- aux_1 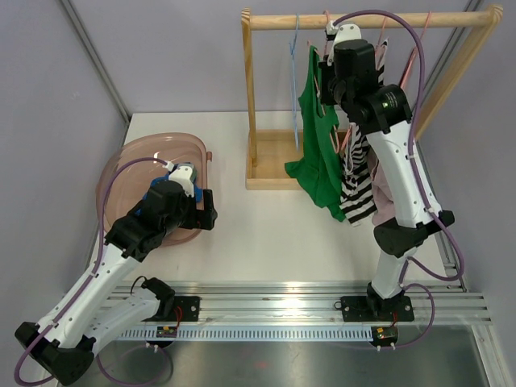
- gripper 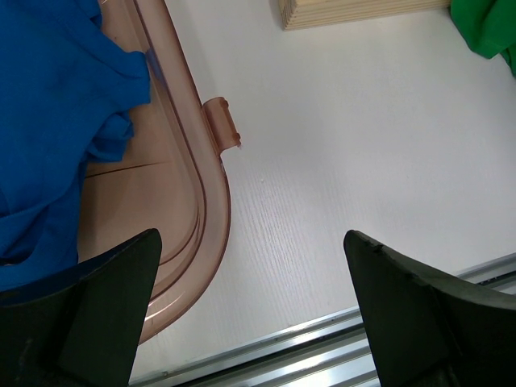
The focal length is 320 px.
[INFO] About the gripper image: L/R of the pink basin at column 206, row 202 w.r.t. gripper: Left
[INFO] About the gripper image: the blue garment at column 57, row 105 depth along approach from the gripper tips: 0.13 metres
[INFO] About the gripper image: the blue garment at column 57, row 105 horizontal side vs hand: Left
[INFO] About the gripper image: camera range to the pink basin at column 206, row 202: 0.24 metres
